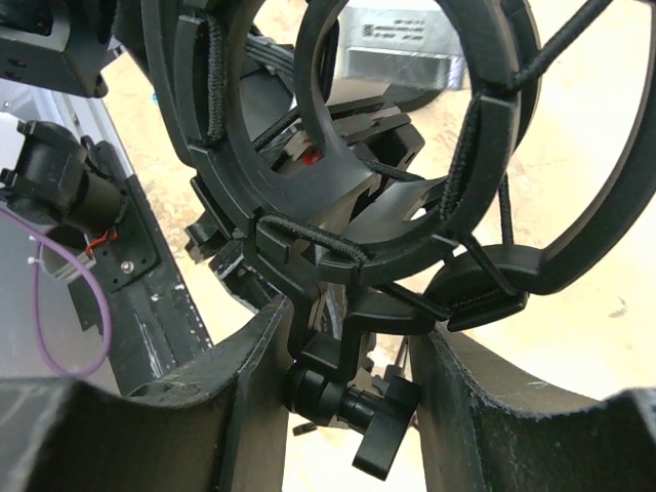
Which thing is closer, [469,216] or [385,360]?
[469,216]

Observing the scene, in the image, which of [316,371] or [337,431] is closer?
[316,371]

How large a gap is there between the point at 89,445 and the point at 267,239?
0.069 m

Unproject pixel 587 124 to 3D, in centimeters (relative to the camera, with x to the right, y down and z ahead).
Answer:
(25.0, -11.7, 41.1)

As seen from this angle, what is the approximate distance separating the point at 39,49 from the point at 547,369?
39.5cm

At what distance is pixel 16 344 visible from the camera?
0.536 meters

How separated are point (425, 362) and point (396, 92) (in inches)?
16.14

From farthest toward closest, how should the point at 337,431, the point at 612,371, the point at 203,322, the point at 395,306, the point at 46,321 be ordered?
the point at 46,321 → the point at 203,322 → the point at 337,431 → the point at 612,371 → the point at 395,306

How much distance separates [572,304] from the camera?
14.54 inches

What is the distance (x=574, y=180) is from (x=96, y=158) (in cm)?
54.5

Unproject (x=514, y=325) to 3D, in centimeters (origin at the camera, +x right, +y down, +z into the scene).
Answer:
(16.4, 7.0, 38.0)

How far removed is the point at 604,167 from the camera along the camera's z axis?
0.394 metres

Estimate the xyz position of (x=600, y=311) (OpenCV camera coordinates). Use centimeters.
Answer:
(23.2, 5.5, 36.1)

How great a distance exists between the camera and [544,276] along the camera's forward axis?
0.090 meters

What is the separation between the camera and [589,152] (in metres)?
0.402

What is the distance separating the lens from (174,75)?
9.2 centimetres

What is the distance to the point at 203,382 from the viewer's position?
0.251 feet

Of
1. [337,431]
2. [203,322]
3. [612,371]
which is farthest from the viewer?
[203,322]

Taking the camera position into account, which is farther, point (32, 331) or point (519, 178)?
point (32, 331)

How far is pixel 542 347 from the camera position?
1.204 feet

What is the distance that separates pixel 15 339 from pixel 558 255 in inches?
24.39

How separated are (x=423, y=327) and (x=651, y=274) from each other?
35.4 centimetres

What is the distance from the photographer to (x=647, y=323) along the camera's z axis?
1.139ft
